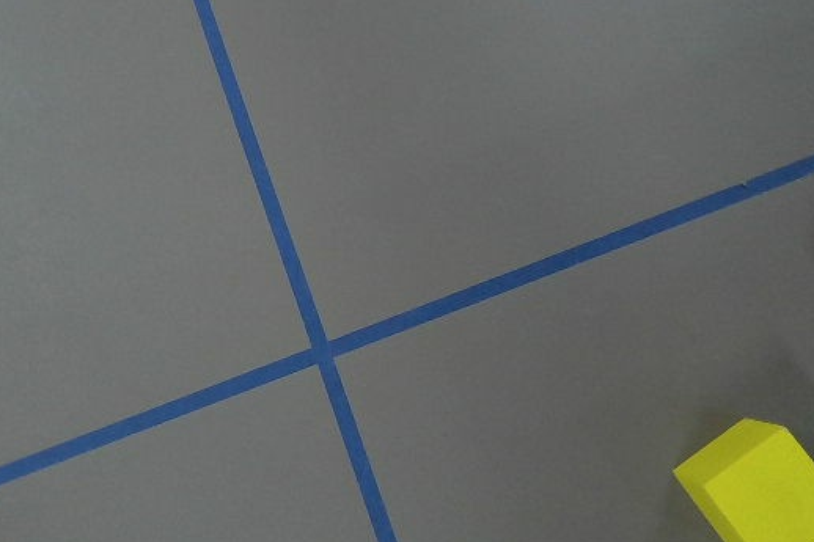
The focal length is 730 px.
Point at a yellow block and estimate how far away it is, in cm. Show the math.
Position in the image: (762, 490)
Edges: (715, 530), (810, 457)
Apparent span = sqrt((810 - 715)^2 + (530 - 457)^2) = 120 px
True span ≈ 6.2 cm
Depth = focal length * true span / apparent span = 730 * 6.2 / 120 = 37.7 cm
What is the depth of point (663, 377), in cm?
41.4
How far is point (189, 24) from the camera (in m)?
0.492
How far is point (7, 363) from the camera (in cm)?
45.2
